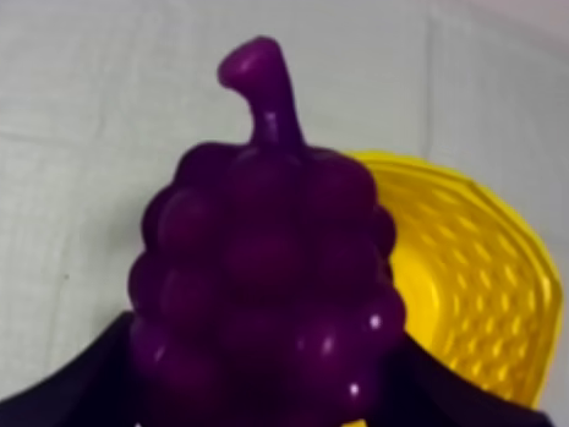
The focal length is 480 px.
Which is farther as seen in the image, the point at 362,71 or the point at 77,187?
the point at 362,71

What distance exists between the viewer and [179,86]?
319 mm

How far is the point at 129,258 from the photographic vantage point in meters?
0.290

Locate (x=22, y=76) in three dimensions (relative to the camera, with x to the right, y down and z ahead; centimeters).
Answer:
(-19.1, -10.2, 30.1)

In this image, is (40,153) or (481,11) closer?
(40,153)

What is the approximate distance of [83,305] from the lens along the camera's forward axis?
0.917 ft

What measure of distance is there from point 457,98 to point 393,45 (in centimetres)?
6.6

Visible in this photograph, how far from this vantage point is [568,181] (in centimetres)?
36.5

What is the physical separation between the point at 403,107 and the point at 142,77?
192 mm

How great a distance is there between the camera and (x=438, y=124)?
35.0 centimetres

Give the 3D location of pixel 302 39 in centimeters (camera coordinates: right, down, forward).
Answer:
(1.4, -13.1, 34.3)

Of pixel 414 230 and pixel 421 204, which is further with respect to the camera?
pixel 414 230

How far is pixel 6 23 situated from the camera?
0.306 metres

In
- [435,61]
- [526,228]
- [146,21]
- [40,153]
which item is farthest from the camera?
[435,61]

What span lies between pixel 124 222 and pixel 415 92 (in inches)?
9.23

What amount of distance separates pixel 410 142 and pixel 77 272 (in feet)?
0.819

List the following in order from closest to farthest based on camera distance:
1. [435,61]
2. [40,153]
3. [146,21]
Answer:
1. [40,153]
2. [146,21]
3. [435,61]

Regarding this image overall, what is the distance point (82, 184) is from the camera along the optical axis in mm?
294

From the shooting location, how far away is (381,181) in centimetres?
24.3

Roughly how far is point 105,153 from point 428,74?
9.91 inches

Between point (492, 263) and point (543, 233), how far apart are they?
0.399 feet

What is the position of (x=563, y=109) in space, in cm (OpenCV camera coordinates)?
(25.9, -9.7, 37.9)

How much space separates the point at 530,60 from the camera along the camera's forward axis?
381mm
